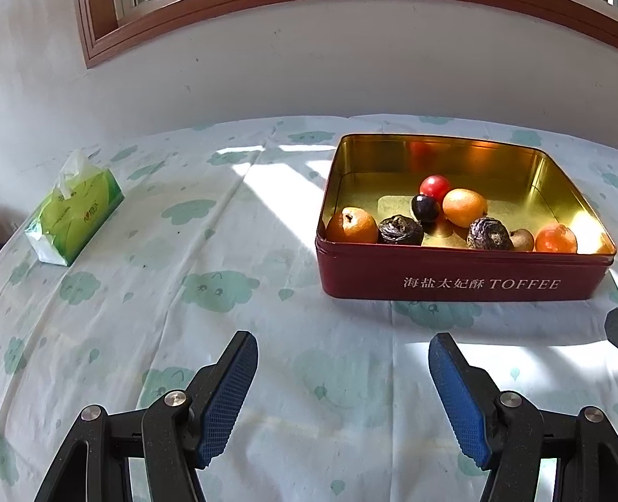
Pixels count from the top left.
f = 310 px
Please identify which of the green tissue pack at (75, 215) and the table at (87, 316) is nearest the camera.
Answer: table
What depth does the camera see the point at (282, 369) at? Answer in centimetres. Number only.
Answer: 18.6
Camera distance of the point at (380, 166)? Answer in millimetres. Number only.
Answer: 331
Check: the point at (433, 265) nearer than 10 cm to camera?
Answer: No.
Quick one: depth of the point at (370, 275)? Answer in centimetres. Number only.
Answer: 20.1
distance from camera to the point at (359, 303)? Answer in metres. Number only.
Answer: 0.217
